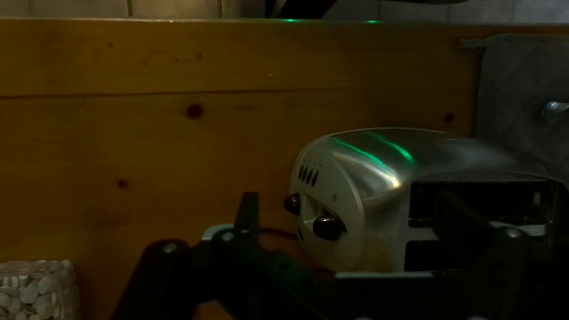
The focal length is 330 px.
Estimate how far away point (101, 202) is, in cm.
38.7
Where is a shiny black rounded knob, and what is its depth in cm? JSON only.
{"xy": [329, 227], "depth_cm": 27.3}
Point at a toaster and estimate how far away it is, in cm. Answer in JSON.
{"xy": [370, 176], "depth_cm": 27.3}
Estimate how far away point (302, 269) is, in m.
0.09
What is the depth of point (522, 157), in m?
0.31
